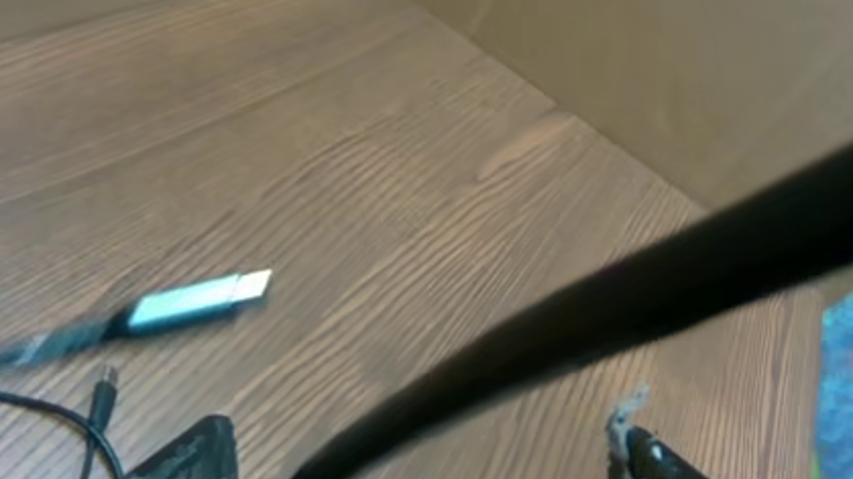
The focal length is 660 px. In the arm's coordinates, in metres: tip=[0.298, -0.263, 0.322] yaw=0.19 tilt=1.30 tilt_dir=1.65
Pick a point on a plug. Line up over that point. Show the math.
Plug: pixel (208, 300)
Where the gripper would land: below the image
Gap right in the image ≈ -0.043 m
Gap up in the image ≈ 0.267 m
Image right, in the arm's axes = (cos(yaw), sin(yaw)) = (cos(0.19), sin(0.19)) = (0.982, 0.189)
Image up, in the arm's axes = (-sin(yaw), cos(yaw)) = (-0.189, 0.982)
Move = gap right × image right + gap up × image up = -0.043 × (0.982, 0.189) + 0.267 × (-0.189, 0.982) = (-0.093, 0.254) m
Goal = tip + move = (0.298, -0.263) + (-0.093, 0.254) = (0.205, -0.009) m
Distance to move = √((-0.093)² + 0.254²) = 0.270 m
Lined up before moving (within 0.02 m)? 0.270 ≥ 0.02, so no
